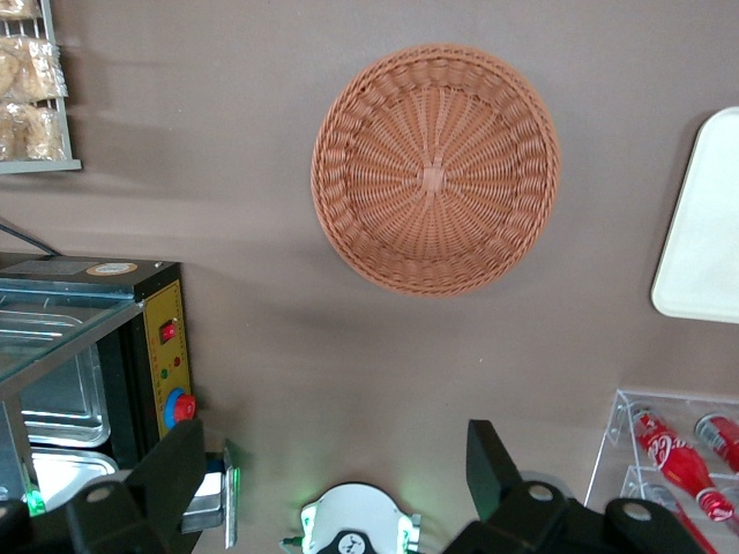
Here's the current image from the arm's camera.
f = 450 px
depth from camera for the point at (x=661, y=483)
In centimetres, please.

Maybe 59.4 centimetres.

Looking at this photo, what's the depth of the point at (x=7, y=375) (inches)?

14.2 inches.

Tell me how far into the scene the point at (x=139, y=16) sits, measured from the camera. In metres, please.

About 0.551 metres from the camera.

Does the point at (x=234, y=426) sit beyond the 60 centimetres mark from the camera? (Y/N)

Y

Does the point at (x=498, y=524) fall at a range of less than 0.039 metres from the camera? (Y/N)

N

